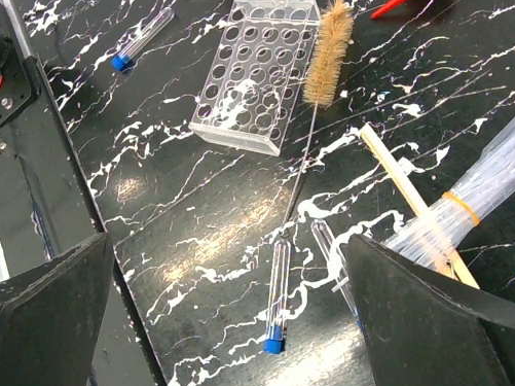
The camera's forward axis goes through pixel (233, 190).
Q1. Describe the pipettes's position with the gripper's fingertips as the reference point: three values x, y, z in cm, camera axes x right, y down, z forward.
A1. (15.7, -2.2, 10.1)

Q2. What is the position of the loose tube relative to the gripper's fingertip point, as x, y, z in cm with camera axes x right, y down, z forward?
A2. (3.6, 6.2, 16.7)

